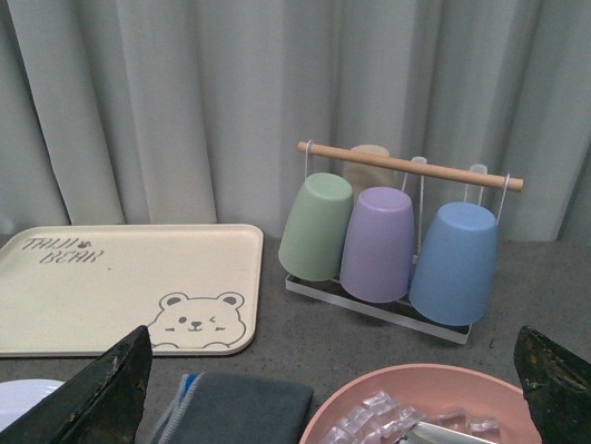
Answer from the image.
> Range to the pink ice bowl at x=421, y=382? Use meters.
Approximately 0.332 meters
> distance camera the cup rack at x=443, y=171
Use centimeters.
Approximately 47.9 centimeters
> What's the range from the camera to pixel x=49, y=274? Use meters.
Approximately 0.600 meters
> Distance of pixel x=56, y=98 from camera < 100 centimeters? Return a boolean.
True
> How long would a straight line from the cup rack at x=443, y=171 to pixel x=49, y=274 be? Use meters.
Approximately 0.528 meters
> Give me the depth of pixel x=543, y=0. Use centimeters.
Approximately 56.9 centimeters
